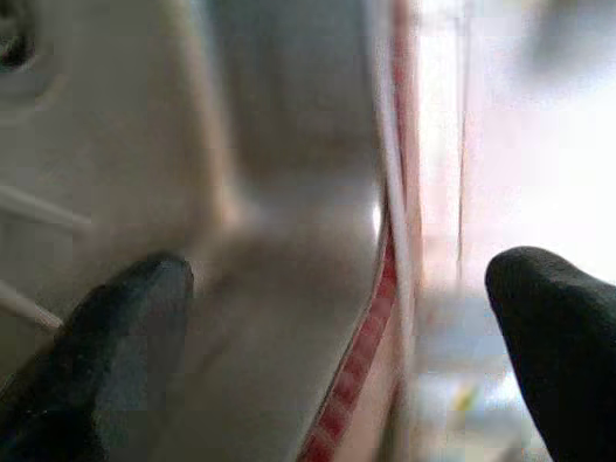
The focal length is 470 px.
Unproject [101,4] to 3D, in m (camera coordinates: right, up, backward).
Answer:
(-0.117, 0.128, -0.264)

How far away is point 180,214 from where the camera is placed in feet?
1.114

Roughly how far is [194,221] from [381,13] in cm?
18.9

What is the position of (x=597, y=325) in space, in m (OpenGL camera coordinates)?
(0.042, -0.014, -0.070)

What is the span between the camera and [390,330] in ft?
1.091

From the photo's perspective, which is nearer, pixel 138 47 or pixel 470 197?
pixel 138 47

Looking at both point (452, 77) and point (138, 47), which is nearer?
point (138, 47)

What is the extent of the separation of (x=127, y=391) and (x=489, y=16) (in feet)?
1.215

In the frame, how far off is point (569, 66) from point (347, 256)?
0.212m

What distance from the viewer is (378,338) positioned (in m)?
0.303

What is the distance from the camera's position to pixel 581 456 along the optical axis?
0.071 meters

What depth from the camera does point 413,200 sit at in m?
0.372

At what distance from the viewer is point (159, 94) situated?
1.022 feet

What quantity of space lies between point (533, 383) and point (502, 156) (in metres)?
0.338

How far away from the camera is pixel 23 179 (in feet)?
0.761

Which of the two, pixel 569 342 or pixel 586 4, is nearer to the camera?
pixel 569 342

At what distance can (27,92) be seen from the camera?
0.231m

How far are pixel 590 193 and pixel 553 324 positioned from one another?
35.4 centimetres

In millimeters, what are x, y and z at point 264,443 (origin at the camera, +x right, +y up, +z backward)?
(-20, -97, -214)

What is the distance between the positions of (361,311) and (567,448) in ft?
0.749

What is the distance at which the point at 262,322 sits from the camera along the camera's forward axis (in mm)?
294

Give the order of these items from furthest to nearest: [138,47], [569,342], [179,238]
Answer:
[179,238] → [138,47] → [569,342]

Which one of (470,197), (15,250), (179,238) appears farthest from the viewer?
(470,197)
